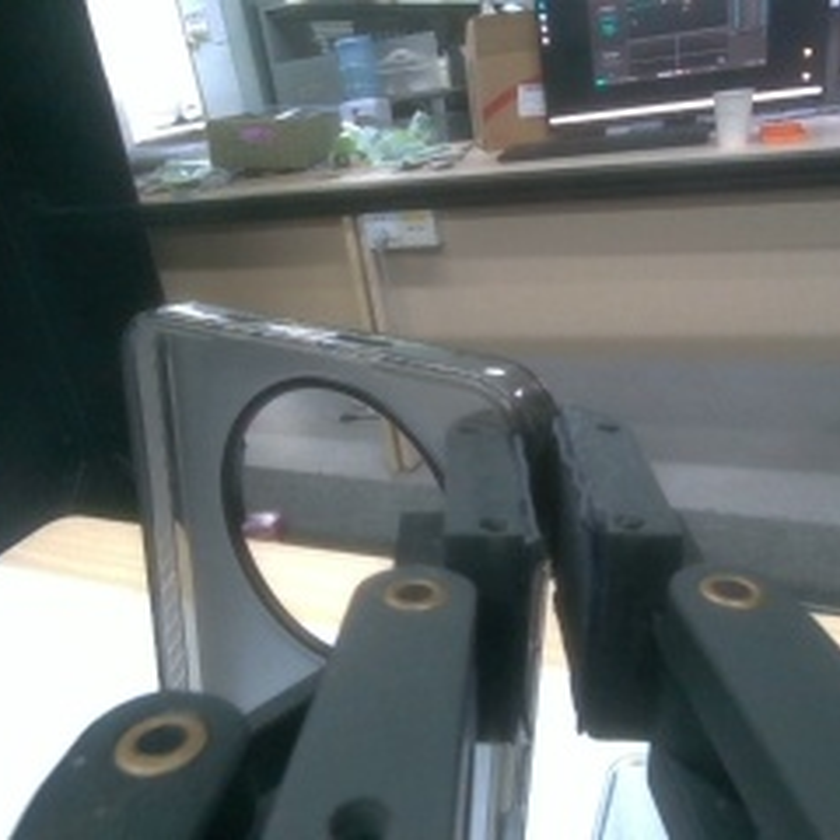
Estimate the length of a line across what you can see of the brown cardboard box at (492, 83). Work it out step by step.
Physical span ≈ 16.9 cm
Endpoints: (466, 86), (539, 78)
Span in the image = √((539 - 466)² + (86 - 78)²) = 73 px
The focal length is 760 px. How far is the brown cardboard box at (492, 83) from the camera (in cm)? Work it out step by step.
Depth = focal length × physical span / span in the image = 760 × 16.9 / 73 = 175.9 cm
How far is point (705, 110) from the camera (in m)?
1.64
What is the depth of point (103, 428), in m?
1.52
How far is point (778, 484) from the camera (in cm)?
172.1
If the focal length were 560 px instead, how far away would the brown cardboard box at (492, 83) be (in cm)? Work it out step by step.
Depth = focal length × physical span / span in the image = 560 × 16.9 / 73 = 129.6 cm
